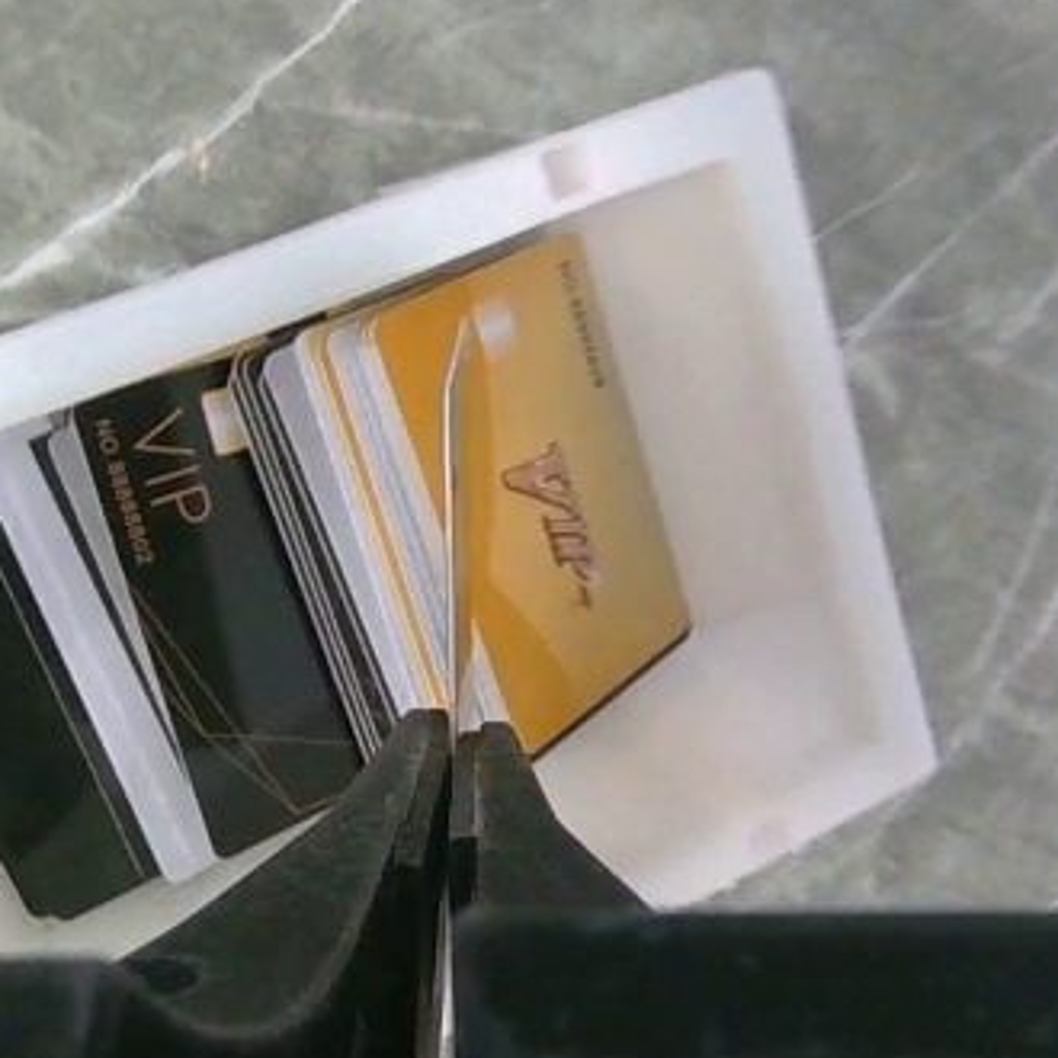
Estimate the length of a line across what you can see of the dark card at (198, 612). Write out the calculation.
Real span ≈ 2.7 cm
Edge pixels: (147, 630), (292, 581)
Span in pixels = √((292 − 147)² + (630 − 581)²) = 153 px
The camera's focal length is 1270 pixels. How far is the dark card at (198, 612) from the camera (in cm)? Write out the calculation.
Distance from the camera = focal length × real span ÷ span in pixels = 1270 × 2.7 ÷ 153 = 22.4 cm
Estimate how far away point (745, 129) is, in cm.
18.3
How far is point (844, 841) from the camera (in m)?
0.316
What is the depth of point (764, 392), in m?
0.202
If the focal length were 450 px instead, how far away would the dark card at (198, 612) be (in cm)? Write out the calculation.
Distance from the camera = focal length × real span ÷ span in pixels = 450 × 2.7 ÷ 153 = 7.9 cm
